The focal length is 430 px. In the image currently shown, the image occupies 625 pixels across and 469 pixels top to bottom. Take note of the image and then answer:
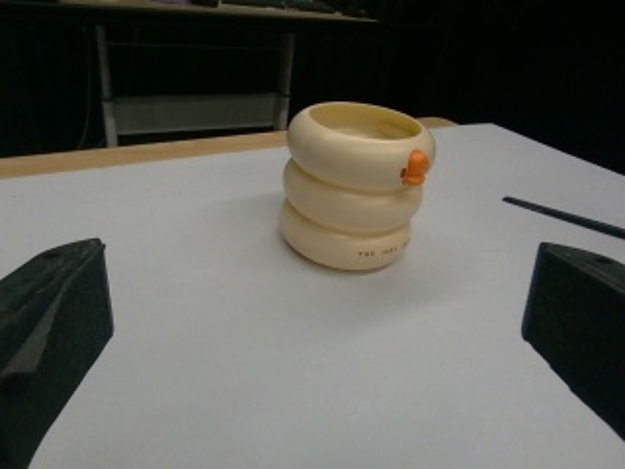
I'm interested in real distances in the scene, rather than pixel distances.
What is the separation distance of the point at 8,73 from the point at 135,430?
4.962 feet

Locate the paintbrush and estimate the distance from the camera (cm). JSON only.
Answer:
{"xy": [594, 227], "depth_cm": 42.8}

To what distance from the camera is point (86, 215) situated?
12.72 inches

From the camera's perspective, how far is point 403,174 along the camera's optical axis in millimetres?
268

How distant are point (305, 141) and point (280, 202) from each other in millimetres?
122

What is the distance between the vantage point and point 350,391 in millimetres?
223

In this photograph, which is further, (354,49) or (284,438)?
(354,49)

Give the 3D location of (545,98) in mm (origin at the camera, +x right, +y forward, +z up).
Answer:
(619, 1182, 362)

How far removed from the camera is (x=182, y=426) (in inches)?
7.48

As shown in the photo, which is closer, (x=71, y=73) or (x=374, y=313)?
(x=374, y=313)

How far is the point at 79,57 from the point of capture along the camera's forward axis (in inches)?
55.51

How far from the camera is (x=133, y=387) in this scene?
202 mm

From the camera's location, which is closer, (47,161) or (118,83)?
(47,161)

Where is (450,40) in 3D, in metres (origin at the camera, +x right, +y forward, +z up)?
(0.459, 1.465, 0.654)

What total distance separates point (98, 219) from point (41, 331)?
28.9cm

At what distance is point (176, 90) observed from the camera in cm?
164.6

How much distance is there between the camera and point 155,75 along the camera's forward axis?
61.99 inches

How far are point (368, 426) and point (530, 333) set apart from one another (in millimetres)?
138
